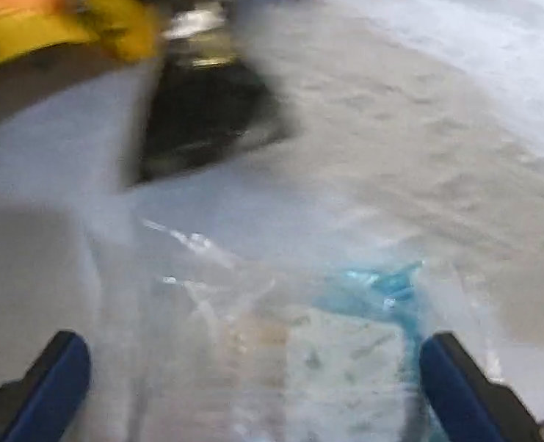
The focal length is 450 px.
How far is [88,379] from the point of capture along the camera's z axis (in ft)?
0.344

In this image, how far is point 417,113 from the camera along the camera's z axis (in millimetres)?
191

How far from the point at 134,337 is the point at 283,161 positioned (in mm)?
82

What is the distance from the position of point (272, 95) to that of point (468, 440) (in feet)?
0.370

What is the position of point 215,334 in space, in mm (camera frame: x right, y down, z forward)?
(-15, 31, 121)

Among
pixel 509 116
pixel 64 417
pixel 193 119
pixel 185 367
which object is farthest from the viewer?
pixel 509 116

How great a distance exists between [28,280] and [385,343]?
10.5cm

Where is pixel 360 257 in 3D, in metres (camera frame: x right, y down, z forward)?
(0.029, 0.012, 0.145)

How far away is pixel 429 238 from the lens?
0.152 meters

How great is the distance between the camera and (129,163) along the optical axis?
0.506 feet

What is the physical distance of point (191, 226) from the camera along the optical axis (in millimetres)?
143

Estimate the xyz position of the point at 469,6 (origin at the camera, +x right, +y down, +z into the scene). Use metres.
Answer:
(0.138, -0.147, 0.266)

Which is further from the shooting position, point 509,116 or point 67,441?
point 509,116

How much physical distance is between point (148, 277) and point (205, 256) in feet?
0.061

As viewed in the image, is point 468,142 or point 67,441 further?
point 468,142

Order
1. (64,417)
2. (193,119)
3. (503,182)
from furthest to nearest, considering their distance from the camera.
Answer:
1. (503,182)
2. (193,119)
3. (64,417)

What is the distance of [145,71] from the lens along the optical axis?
18.4 centimetres

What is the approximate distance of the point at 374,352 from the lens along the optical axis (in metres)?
0.110

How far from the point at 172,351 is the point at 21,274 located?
0.054 meters

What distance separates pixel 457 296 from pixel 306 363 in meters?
0.062

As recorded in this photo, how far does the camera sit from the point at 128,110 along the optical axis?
0.555ft

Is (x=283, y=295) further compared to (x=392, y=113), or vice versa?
(x=392, y=113)

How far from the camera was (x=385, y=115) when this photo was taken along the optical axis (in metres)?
0.187
